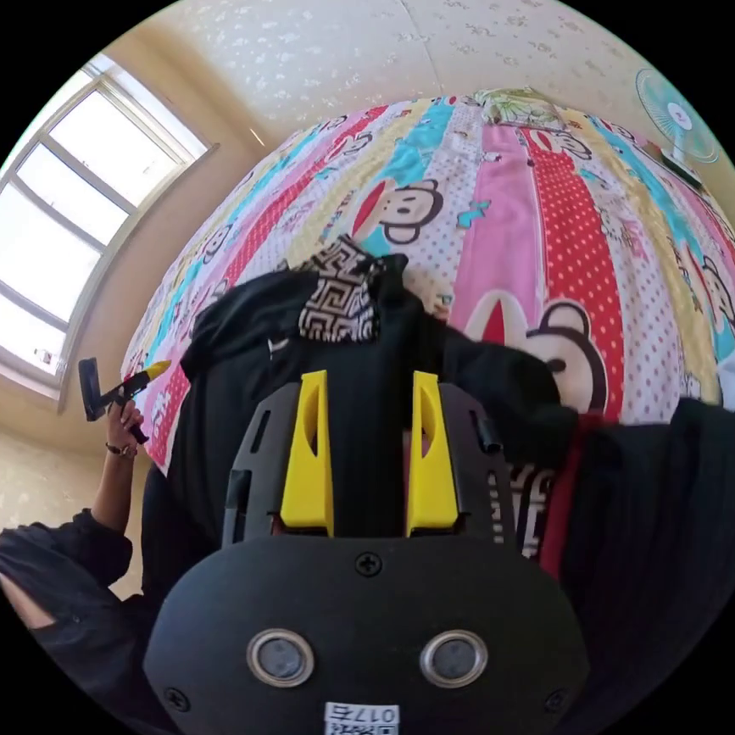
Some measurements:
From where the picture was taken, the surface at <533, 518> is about 5.4 inches away.
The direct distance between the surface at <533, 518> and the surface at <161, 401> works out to 26.3 inches.
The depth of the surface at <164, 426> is 15.1 inches.
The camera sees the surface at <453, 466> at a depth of 2.8 inches.
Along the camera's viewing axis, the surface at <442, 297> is 10.3 inches out.
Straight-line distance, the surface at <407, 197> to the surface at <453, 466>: 16.8 inches.
